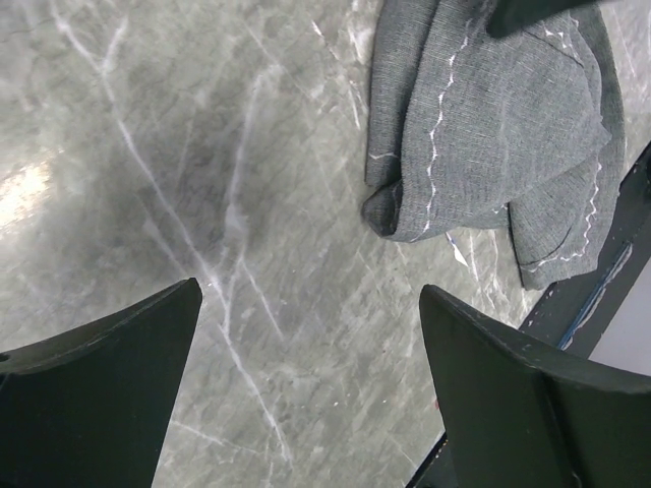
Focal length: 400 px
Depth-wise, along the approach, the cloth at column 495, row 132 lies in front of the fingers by 14.2 cm.
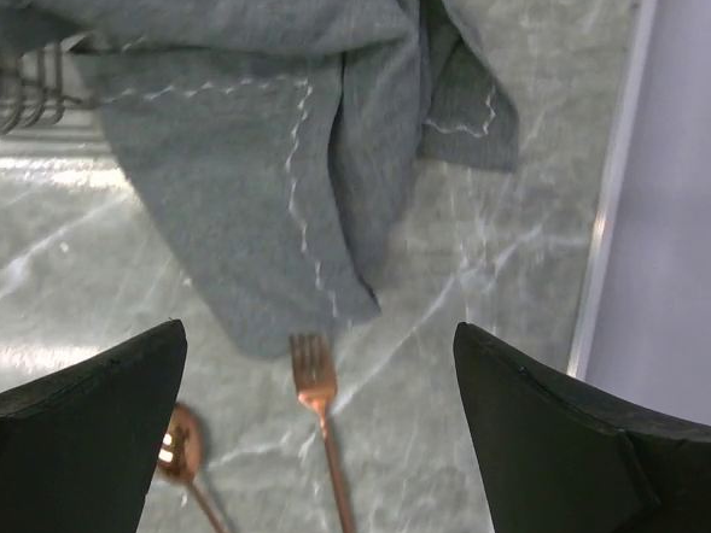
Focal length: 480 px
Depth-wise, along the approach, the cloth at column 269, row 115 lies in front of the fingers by 14.9 cm.
